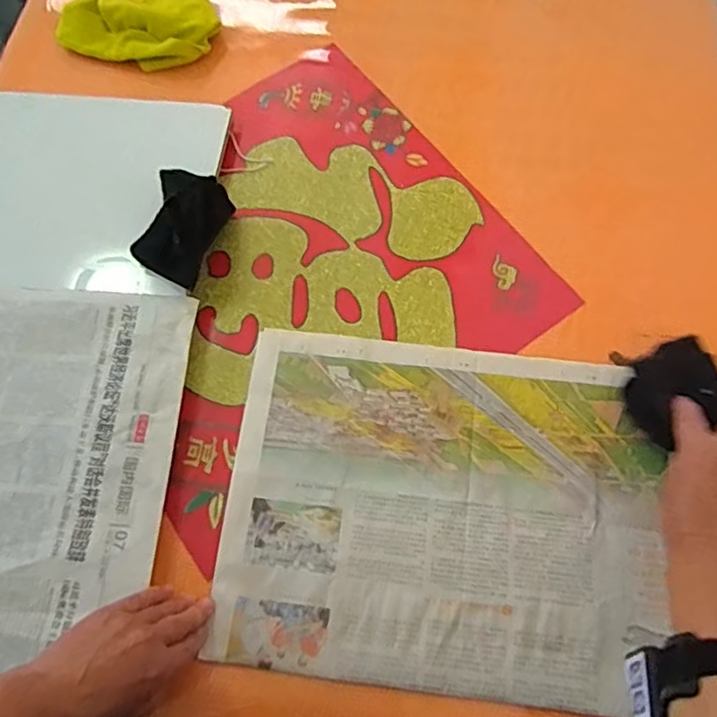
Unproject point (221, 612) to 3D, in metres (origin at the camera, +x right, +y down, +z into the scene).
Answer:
(-0.107, 0.198, 0.470)

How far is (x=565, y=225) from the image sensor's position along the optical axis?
0.59 m

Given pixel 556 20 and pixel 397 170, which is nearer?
pixel 397 170

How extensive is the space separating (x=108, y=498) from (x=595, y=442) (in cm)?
40.9

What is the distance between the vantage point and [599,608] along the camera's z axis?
18.27 inches

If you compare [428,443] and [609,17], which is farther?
[609,17]

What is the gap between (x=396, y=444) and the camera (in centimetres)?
51.5

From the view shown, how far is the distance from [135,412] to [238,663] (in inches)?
8.53

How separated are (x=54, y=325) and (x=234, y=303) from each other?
16.3 centimetres

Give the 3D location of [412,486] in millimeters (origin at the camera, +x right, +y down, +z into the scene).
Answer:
(46, 107, 503)

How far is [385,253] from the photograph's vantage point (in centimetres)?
58.1

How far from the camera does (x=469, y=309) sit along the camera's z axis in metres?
0.56

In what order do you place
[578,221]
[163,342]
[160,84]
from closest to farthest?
[163,342], [578,221], [160,84]

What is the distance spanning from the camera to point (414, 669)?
1.485 ft

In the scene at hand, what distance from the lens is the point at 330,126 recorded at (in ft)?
2.10

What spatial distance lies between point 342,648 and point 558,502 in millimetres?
207

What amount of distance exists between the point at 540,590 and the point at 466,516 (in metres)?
0.08

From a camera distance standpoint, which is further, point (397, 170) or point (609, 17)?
point (609, 17)

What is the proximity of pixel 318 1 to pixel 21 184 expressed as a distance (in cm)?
41.8

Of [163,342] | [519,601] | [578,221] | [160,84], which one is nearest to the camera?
[519,601]

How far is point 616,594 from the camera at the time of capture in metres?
0.47

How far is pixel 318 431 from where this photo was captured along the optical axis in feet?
1.69

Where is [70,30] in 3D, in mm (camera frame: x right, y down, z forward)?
(-341, -388, 688)
